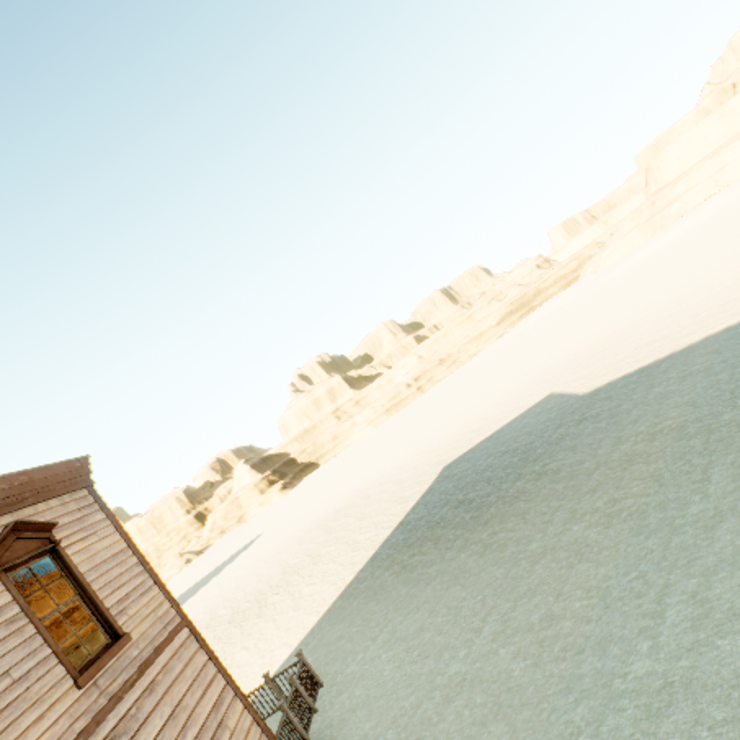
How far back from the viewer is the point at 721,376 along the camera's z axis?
14.1m

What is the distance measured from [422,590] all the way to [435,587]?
516 mm

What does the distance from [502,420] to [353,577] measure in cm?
1296

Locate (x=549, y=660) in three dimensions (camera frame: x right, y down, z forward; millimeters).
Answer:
(2830, 4591, 7823)

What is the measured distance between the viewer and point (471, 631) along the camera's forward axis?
10.1m

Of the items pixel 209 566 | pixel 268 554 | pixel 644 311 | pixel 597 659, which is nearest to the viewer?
pixel 597 659

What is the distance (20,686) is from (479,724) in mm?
6179

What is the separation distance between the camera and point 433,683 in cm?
921

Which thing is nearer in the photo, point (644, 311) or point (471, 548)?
point (471, 548)

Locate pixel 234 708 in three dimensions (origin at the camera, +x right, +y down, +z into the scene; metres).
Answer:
(-2.33, 5.86, 8.55)

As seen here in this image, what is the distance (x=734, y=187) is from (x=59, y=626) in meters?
74.1

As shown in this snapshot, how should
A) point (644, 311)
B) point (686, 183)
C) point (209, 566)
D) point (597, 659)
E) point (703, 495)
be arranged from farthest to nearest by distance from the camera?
point (686, 183), point (209, 566), point (644, 311), point (703, 495), point (597, 659)

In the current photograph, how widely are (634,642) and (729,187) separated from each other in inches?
2840

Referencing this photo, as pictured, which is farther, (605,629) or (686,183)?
(686,183)

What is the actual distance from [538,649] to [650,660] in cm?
206

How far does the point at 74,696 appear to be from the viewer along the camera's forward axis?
616 centimetres

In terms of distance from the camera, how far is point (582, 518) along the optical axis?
38.0 ft

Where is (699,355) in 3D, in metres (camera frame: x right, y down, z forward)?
(10.69, -0.39, 16.94)

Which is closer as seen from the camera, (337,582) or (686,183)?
(337,582)

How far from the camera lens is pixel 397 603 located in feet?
45.2

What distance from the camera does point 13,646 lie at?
595cm

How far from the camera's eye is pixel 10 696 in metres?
5.51

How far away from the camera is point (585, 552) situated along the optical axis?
33.2ft
